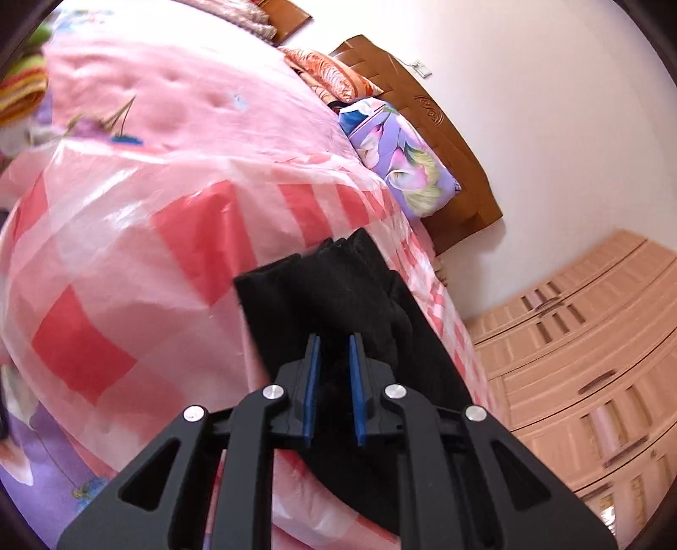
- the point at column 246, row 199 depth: 151 mm
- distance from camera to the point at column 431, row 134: 1481 mm
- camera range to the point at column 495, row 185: 1525 mm
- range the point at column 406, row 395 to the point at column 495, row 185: 1953 mm
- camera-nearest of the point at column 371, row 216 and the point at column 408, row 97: the point at column 371, row 216
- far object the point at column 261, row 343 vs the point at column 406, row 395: the point at column 261, row 343
